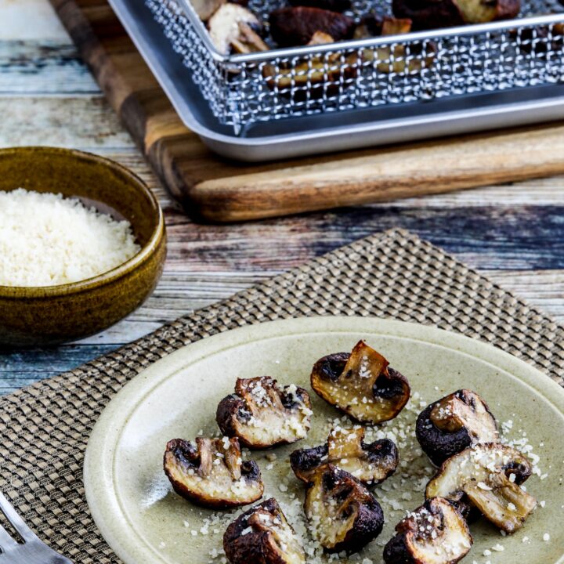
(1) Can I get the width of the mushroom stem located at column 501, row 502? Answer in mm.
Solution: Something like 16mm.
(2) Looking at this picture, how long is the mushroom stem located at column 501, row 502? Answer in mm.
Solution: It comes to about 25mm.
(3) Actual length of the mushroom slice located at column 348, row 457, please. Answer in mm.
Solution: 39mm.
